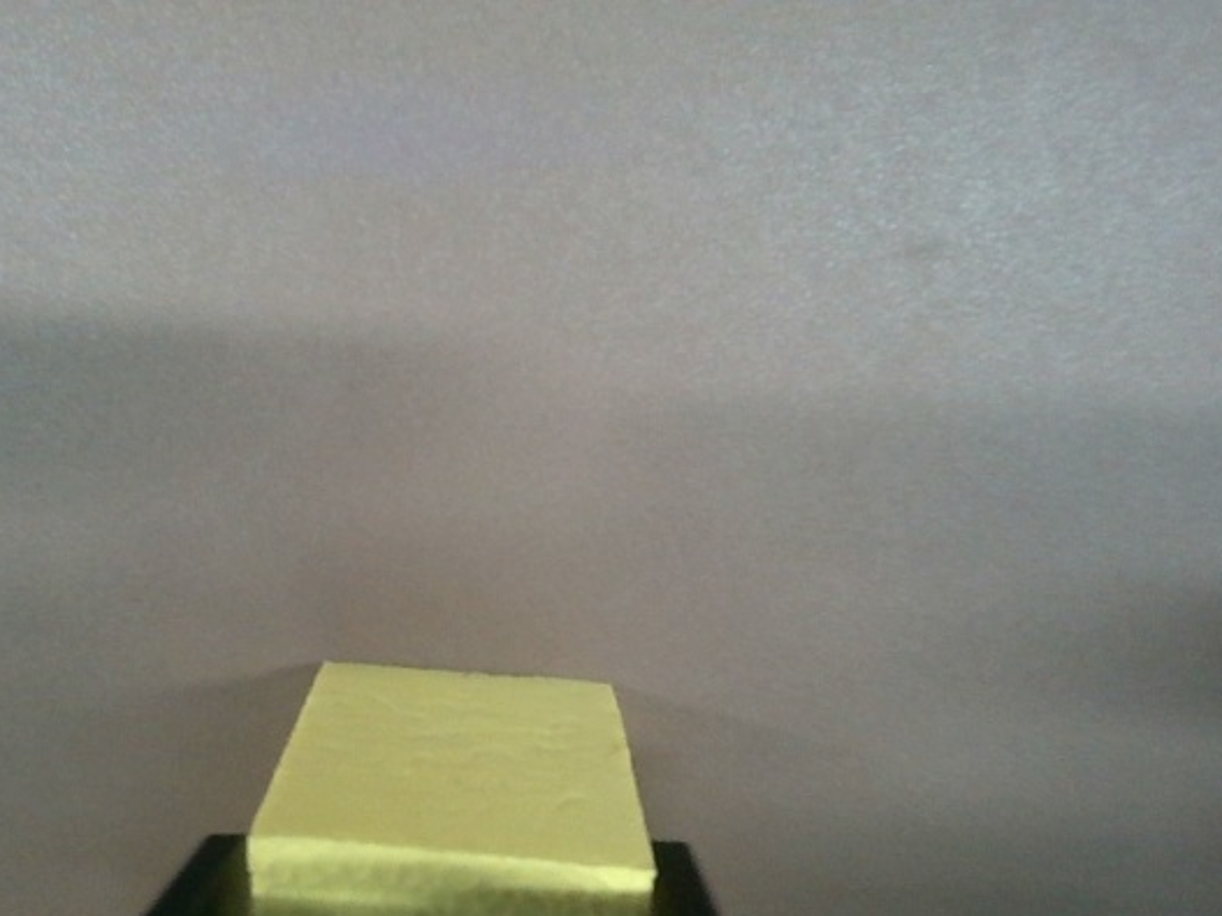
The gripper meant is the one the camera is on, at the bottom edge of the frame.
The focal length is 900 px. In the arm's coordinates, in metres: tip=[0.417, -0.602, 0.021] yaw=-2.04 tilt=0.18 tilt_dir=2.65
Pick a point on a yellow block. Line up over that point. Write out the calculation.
Yellow block: pixel (448, 893)
Spot straight below the gripper: (447, 906)
Error right in the picture: about 0.003 m
Error up in the picture: about 0.027 m
Picture right, in the arm's axes = (cos(yaw), sin(yaw)) = (cos(-2.04), sin(-2.04)) = (-0.452, -0.892)
Picture up, in the arm's axes = (-sin(yaw), cos(yaw)) = (0.892, -0.452)
Move = error right * picture right + error up * picture up = 0.003 * (-0.452, -0.892) + 0.027 * (0.892, -0.452) = (0.023, -0.015) m
New position = tip + move = (0.417, -0.602) + (0.023, -0.015) = (0.440, -0.617) m
Length of the move = sqrt(0.023^2 + (-0.015)^2) = 0.027 m
Lined up to begin with (within 0.02 m)? 0.027 >= 0.02, so no
